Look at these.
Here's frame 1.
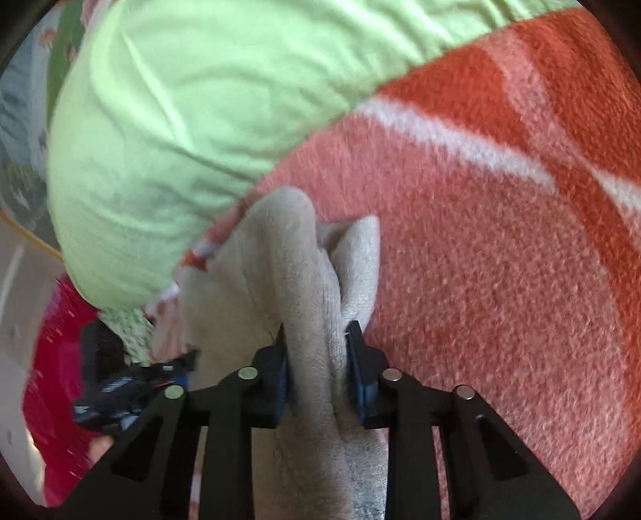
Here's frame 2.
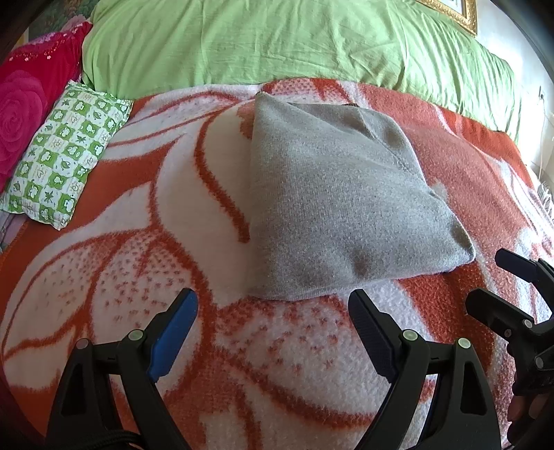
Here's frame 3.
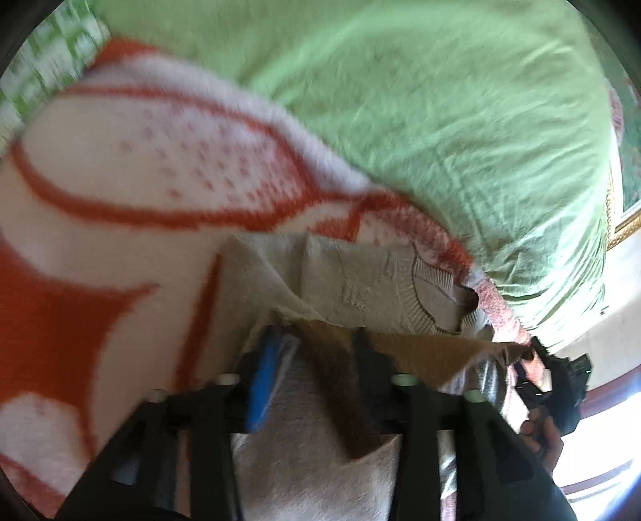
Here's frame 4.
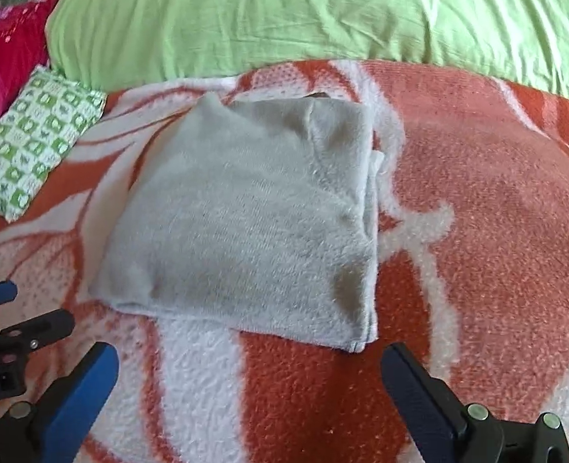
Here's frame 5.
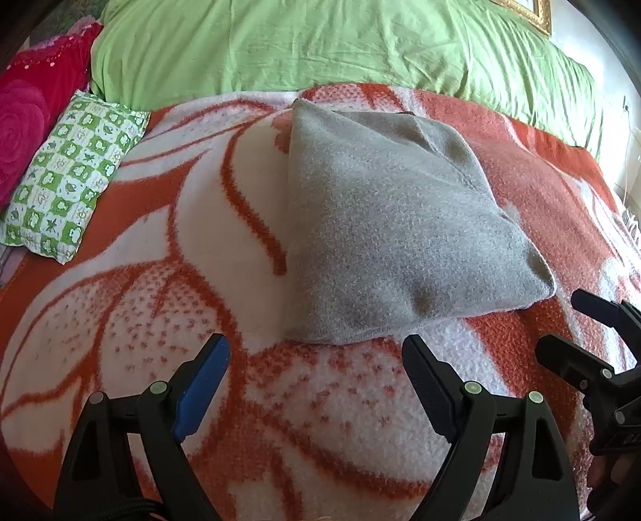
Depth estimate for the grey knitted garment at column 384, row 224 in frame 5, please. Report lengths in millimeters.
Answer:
about 159 millimetres
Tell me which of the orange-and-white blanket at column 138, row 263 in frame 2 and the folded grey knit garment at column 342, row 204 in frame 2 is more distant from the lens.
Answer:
the orange-and-white blanket
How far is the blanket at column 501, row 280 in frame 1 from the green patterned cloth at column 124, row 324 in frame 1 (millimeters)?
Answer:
about 841 millimetres
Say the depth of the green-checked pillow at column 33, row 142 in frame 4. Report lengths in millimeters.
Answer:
about 452 millimetres
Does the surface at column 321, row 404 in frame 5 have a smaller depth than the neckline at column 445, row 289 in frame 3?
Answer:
yep
